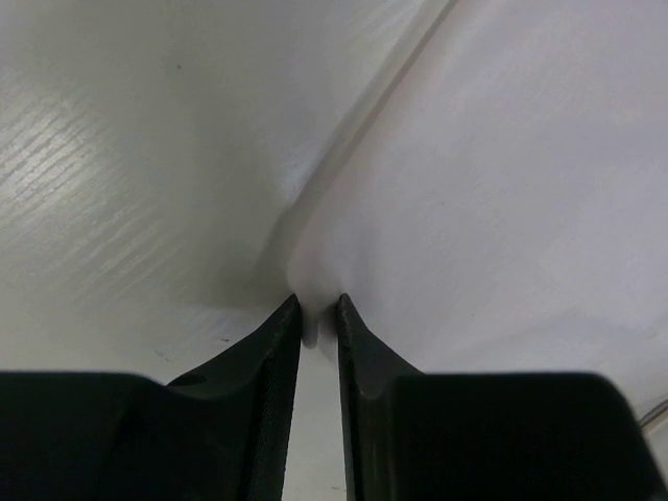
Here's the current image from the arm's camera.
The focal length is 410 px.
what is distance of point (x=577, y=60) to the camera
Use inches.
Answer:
5.4
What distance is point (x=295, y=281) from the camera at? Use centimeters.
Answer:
14.5
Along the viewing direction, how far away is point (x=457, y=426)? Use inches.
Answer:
1.2
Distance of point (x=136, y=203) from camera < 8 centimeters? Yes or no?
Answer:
No.
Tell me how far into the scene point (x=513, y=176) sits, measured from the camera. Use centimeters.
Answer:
15.3
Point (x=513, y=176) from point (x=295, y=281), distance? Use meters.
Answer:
0.089
